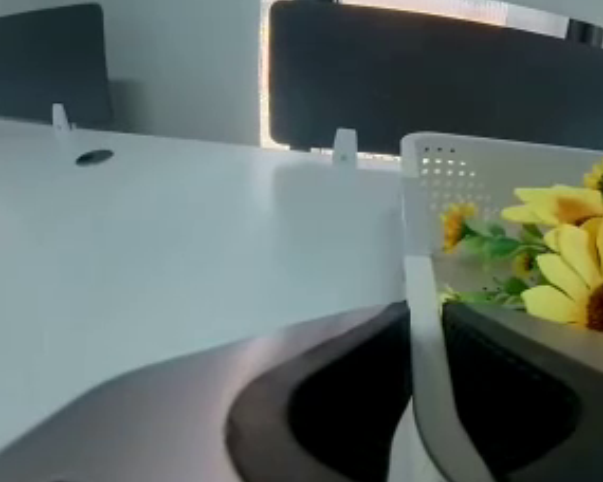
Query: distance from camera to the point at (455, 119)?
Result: 431 mm.
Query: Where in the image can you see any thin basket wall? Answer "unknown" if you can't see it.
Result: (445, 163)
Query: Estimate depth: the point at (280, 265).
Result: 340 mm.
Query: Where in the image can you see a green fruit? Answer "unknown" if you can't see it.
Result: unknown
